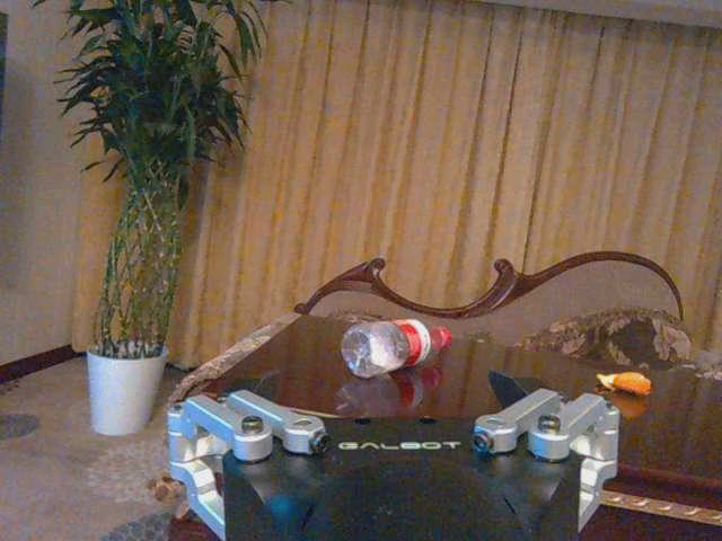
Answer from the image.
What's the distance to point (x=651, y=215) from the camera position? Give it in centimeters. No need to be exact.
242 centimeters
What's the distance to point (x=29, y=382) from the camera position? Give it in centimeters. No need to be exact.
225 centimeters
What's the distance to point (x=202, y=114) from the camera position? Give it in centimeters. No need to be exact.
185 centimeters
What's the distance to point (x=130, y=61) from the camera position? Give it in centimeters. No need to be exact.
170 centimeters
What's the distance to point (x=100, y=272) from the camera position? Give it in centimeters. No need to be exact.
257 centimeters
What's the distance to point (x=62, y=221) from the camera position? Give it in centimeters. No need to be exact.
245 centimeters
